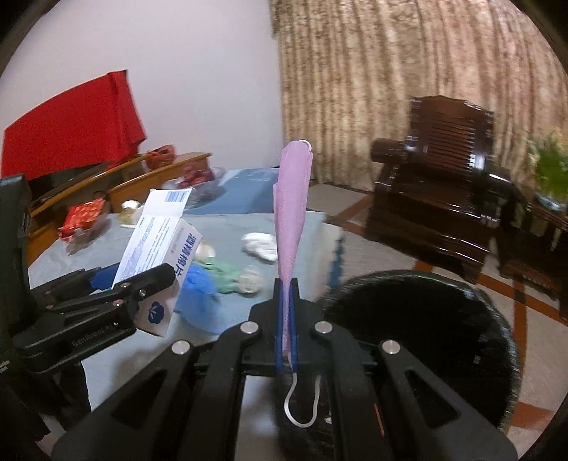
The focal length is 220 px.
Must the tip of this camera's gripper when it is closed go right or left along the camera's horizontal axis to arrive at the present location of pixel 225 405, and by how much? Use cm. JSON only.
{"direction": "left", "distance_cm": 1.7}

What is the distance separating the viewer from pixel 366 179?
2.020m

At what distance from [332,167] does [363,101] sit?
0.807 metres

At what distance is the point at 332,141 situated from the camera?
2.090m

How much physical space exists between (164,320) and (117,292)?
0.057m

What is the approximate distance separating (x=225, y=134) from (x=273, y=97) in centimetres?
78.9

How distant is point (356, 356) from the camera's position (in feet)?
0.201

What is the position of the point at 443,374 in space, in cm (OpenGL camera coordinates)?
(28.3, -25.4, -24.7)

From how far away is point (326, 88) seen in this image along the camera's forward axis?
183.7cm

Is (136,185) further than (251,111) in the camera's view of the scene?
No

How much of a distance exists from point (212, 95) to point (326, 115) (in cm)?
116.2

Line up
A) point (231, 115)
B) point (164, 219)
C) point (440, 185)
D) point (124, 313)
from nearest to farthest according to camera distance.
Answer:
point (124, 313), point (164, 219), point (440, 185), point (231, 115)

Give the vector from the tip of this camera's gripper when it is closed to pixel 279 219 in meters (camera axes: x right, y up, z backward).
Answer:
(-0.004, 0.045, -0.017)

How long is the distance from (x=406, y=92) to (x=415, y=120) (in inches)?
12.68

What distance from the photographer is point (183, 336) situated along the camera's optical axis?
27.5cm

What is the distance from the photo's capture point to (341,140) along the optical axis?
2.014 metres

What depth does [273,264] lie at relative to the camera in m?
0.406

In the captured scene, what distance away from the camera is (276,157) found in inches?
99.59

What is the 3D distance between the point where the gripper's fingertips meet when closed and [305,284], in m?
0.213

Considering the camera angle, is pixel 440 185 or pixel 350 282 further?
pixel 440 185

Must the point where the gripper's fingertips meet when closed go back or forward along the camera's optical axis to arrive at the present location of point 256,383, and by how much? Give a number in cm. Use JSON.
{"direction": "forward", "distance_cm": 7.6}

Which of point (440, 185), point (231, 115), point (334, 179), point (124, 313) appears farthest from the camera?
point (334, 179)

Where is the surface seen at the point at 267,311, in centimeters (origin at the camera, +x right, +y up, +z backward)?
(-0.8, -3.5, -9.2)

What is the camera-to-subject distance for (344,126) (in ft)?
6.322

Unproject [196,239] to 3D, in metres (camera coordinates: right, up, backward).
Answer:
(-0.080, -0.006, -0.187)

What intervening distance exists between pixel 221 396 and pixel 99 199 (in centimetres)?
101.1
